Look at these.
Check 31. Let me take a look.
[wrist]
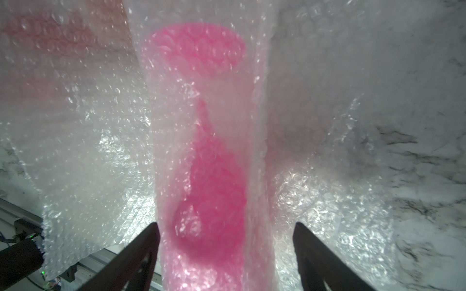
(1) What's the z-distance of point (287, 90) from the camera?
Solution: approx. 15.1 cm
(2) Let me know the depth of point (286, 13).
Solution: approx. 14.4 cm
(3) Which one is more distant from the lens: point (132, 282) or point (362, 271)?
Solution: point (362, 271)
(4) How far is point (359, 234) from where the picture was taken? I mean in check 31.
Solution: approx. 14.5 cm
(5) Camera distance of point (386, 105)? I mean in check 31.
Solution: approx. 12.8 cm
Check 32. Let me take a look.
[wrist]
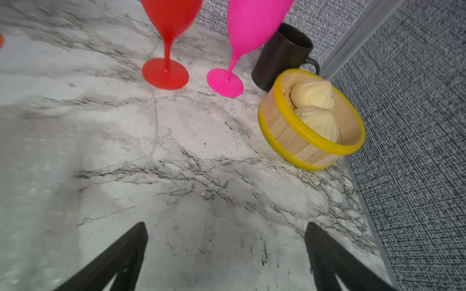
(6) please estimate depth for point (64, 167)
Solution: approx. 16.5 cm
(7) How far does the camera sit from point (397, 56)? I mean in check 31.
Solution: approx. 12.3 cm
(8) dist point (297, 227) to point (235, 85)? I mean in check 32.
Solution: approx. 24.9 cm
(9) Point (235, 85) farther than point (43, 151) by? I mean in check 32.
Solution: approx. 15.9 cm
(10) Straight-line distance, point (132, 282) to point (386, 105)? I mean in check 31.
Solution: approx. 20.0 cm
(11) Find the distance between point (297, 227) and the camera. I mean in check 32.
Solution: approx. 20.8 cm
